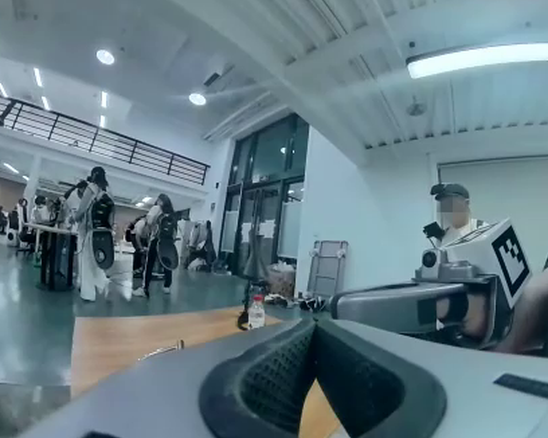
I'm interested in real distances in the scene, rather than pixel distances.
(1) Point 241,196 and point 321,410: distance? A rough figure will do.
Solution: 529 centimeters.
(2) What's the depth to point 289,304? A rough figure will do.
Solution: 307 centimeters.
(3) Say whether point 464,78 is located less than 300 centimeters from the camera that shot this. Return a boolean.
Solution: True
